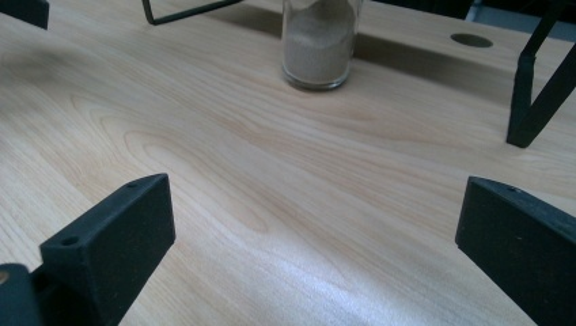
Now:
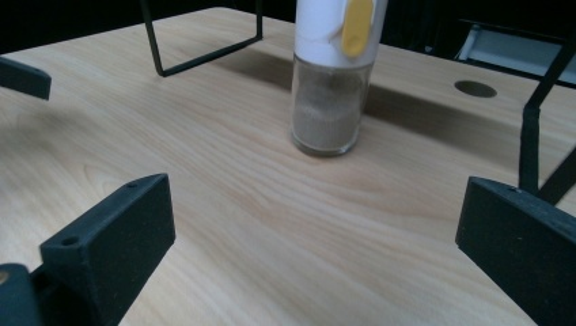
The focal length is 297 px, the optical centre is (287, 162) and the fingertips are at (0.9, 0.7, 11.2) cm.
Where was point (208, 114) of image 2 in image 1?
[199, 56]
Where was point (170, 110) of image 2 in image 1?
[160, 52]
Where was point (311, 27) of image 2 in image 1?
out of view
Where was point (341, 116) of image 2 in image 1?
[332, 42]
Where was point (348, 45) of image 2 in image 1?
out of view
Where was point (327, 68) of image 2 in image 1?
out of view
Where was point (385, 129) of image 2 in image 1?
[377, 71]
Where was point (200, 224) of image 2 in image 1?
[187, 144]
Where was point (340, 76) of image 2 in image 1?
[329, 2]
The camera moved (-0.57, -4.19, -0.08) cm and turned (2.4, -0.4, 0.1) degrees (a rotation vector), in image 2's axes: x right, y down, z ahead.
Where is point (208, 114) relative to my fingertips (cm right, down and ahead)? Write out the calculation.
Same point in image 1: (199, 56)
Lens distortion: small
With the camera's turn undone = (199, 56) rotated by (-2.4, 0.4, -0.1) degrees = (202, 70)
Shift in y = 70 - 114 = -44 px
Pixels from centre = 70 - 162 = -92 px
Depth = (focal length · move down - pixels from centre · move ahead) / shift = (297 · (-4.19) - (-92) · (-0.08)) / (-44) = (-1244.43 - 7.36) / (-44) = -1251.79 / (-44) = 28.4 cm
Right of the camera = (x - centre x) · depth / focal length = (208 - 287) · 28.4 / 297 = -7.6 cm
Down from the camera = (y - centre y) · depth / focal length = (114 - 162) · 28.4 / 297 = -4.6 cm
Offset = (right, down, depth) - fingertips = (-7.6, -4.6, 28.4) - (0.9, 0.7, 11.2) = (-8.5, -5.3, 17.2) cm
Between the fingers? no
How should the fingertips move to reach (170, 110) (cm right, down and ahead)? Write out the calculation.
Same point in image 1: (160, 52)
Lens distortion: small
With the camera's turn undone = (160, 52) rotated by (-2.4, 0.4, -0.1) degrees = (164, 66)
Shift in y = 66 - 110 = -44 px
Pixels from centre = 66 - 162 = -96 px
Depth = (focal length · move down - pixels from centre · move ahead) / shift = (297 · (-4.19) - (-96) · (-0.08)) / (-44) = (-1244.43 - 7.68) / (-44) = -1252.11 / (-44) = 28.5 cm
Right of the camera = (x - centre x) · depth / focal length = (170 - 287) · 28.5 / 297 = -11.2 cm
Down from the camera = (y - centre y) · depth / focal length = (110 - 162) · 28.5 / 297 = -5.0 cm
Offset = (right, down, depth) - fingertips = (-11.2, -5.0, 28.5) - (0.9, 0.7, 11.2) = (-12.1, -5.7, 17.3) cm
Between the fingers? no
